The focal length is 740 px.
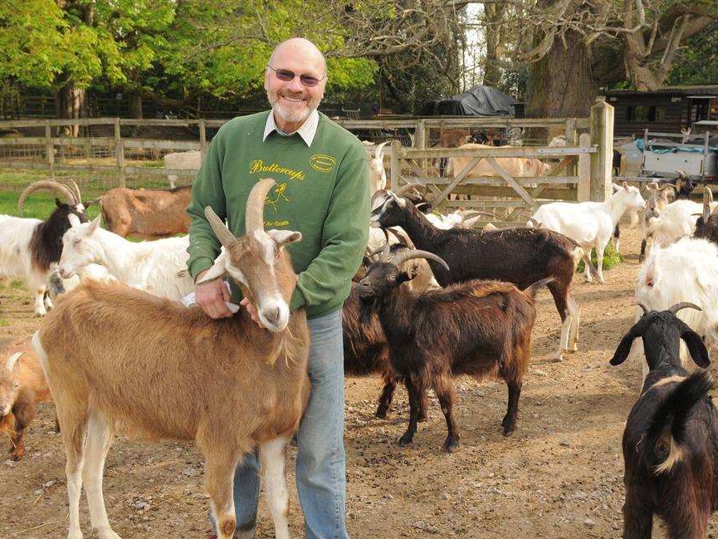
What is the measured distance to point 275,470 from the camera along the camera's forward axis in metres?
3.59

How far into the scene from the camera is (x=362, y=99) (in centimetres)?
3522

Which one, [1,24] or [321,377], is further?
[1,24]

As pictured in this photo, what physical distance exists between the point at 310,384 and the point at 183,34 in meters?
22.9

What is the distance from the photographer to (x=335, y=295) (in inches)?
127

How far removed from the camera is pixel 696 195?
2003 centimetres

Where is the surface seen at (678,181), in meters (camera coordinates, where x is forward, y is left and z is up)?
(14.14, -6.10, 1.68)

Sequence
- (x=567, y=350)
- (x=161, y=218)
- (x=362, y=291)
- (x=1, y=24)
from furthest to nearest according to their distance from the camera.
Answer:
(x=1, y=24), (x=161, y=218), (x=567, y=350), (x=362, y=291)

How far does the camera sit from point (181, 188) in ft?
37.9

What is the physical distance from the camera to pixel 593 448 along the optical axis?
525 centimetres

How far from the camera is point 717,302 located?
19.4ft

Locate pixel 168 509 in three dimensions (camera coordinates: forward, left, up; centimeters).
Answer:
(447, 115, -145)

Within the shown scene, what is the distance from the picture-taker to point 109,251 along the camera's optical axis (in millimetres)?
7230

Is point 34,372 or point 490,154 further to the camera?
point 490,154

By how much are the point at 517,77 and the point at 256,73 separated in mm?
21340

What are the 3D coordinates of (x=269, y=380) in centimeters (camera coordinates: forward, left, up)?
(329, 40, -49)

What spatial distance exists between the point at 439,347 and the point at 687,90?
26168mm

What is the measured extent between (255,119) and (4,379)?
317 cm

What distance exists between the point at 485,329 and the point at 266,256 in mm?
3017

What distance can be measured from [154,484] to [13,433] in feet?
4.04

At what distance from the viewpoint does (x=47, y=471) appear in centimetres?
504

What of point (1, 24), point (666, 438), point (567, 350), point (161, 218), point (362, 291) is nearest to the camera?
point (666, 438)

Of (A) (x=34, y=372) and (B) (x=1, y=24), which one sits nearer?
(A) (x=34, y=372)
